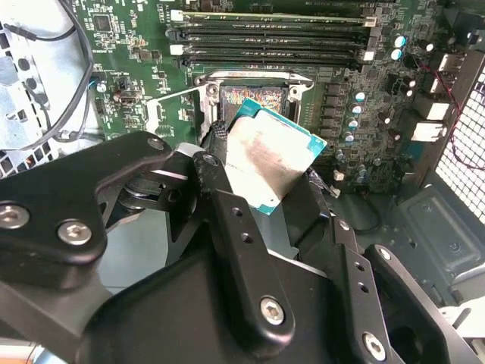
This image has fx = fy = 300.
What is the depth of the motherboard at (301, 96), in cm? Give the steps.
Actual size ~ 29.7 cm
Edge pixels: (95, 96), (441, 96)
Apparent size = 441 - 95 = 346 px
Distance from the camera = focal length * actual size / apparent size = 300 * 29.7 / 346 = 25.8 cm
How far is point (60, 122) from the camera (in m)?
0.222
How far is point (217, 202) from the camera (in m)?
0.087
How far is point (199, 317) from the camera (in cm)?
6.1
